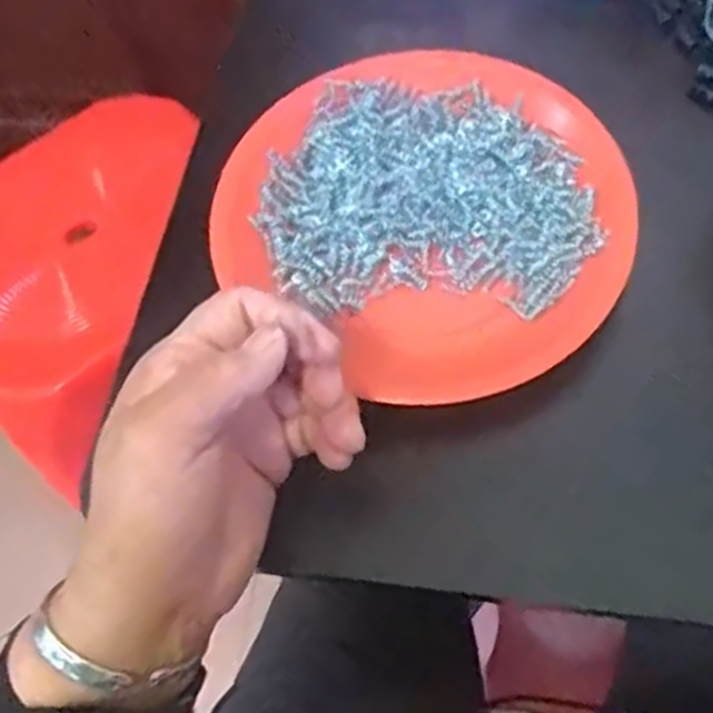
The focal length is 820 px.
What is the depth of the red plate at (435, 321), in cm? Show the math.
Opposite edges: (208, 227), (637, 227)
Real size ≈ 20.9 cm
Apparent size = 637 - 208 = 429 px
Depth = focal length · real size / apparent size = 820 · 20.9 / 429 = 39.9 cm
